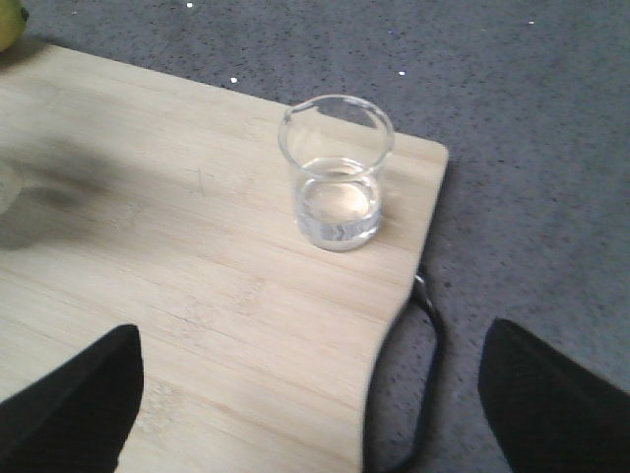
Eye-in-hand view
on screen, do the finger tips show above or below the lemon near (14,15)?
below
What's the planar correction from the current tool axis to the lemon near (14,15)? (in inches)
7.7 in left, then 3.5 in up
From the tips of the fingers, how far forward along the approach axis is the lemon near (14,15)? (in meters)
0.249 m
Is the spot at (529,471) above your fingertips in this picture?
no
